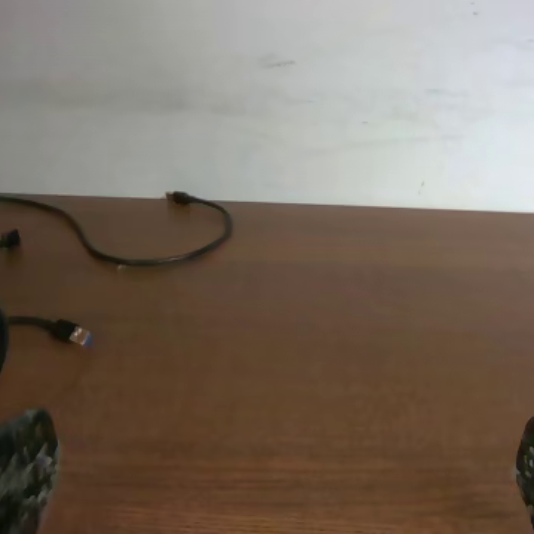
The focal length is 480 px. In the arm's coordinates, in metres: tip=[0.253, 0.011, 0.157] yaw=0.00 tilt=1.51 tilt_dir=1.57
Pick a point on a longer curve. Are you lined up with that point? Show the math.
Longer curve: pixel (143, 260)
Spot straight below the gripper: below the picture
Offset right in the picture ≈ -0.155 m
Offset up in the picture ≈ 0.360 m
Picture right, in the arm's axes = (cos(yaw), sin(yaw)) = (cos(0.00), sin(0.00)) = (1.000, 0.000)
Picture up, in the arm's axes = (-sin(yaw), cos(yaw)) = (0.000, 1.000)
Move = offset right × picture right + offset up × picture up = -0.155 × (1.000, 0.000) + 0.360 × (0.000, 1.000) = (-0.155, 0.360) m
New position = tip + move = (0.253, 0.011) + (-0.155, 0.360) = (0.098, 0.371) m
Length of the move = √((-0.155)² + 0.360²) = 0.392 m
Lined up (within 0.02 m)? 0.392 ≥ 0.02, so no
